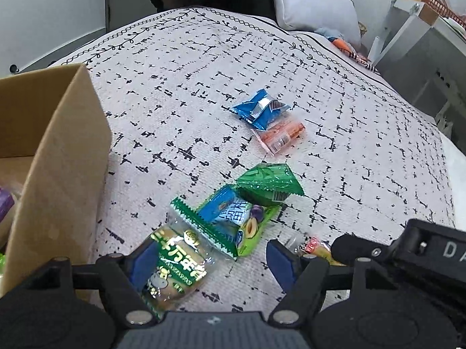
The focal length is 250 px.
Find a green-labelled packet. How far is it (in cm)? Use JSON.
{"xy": [268, 183], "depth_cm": 17.8}
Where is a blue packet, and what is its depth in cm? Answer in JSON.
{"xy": [262, 109], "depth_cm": 25.1}
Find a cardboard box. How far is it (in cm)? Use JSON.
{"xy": [36, 132], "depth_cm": 17.4}
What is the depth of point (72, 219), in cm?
11.9
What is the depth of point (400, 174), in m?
0.250
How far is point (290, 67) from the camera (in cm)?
36.1
